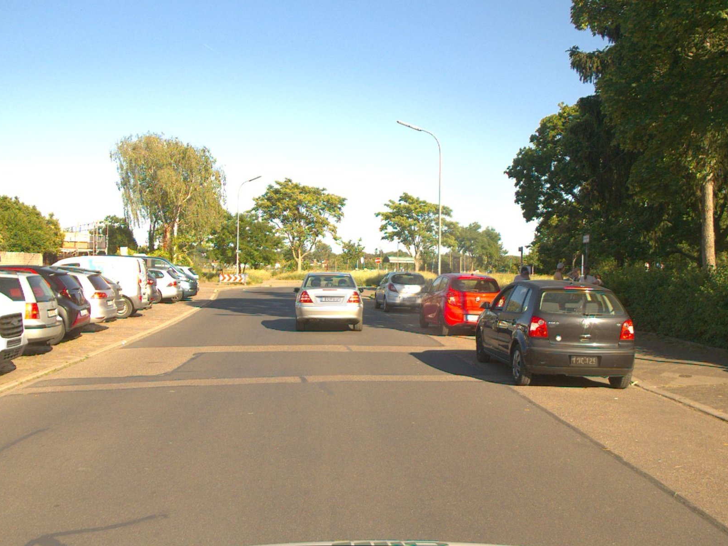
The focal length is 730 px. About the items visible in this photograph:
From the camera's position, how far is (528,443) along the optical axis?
6847 mm

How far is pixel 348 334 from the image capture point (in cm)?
1800

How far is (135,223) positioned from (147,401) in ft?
192

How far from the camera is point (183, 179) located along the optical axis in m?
59.2

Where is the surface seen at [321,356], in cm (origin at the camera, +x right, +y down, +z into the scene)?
(-77, 145, 1337)

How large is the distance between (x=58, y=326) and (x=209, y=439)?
7779 mm

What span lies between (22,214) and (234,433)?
98.7 ft

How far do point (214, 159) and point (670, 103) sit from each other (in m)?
54.3

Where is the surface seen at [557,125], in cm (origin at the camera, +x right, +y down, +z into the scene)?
(1406, -1026, 5377)

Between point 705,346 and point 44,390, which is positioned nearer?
point 44,390

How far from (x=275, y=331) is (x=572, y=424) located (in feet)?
39.6

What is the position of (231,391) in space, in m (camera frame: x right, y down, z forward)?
(-1.75, 1.50, 9.73)

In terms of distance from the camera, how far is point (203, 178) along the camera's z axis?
62410 mm

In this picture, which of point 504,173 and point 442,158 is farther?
point 504,173

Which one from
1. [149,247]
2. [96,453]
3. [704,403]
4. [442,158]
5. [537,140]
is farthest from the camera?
[149,247]

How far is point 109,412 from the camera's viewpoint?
8.28 meters

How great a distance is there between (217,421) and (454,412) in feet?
8.69

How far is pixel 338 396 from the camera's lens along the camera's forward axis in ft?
30.0

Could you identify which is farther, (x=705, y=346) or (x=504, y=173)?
(x=504, y=173)

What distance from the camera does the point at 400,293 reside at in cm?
2736

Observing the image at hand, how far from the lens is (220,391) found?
9684 mm

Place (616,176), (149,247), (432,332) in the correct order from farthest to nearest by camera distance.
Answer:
(149,247) → (616,176) → (432,332)

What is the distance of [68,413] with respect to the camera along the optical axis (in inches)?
324
